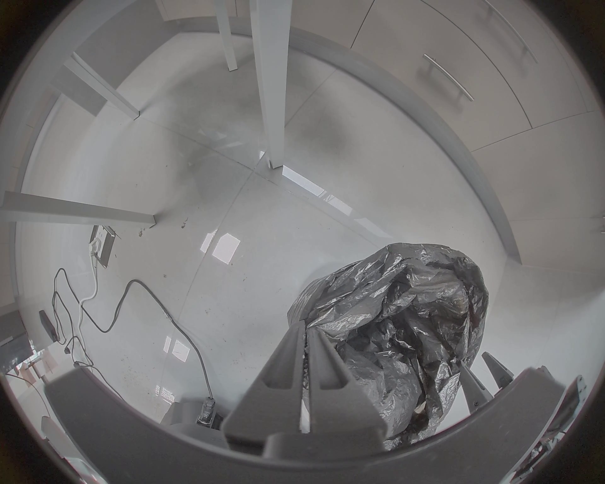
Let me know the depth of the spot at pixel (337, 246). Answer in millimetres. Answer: 372
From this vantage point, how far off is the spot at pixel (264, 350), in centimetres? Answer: 35
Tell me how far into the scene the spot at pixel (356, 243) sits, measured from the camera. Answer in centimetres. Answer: 38
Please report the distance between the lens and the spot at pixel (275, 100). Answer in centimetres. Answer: 15
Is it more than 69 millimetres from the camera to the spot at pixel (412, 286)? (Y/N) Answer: Y
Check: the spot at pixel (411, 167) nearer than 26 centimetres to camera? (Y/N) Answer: N
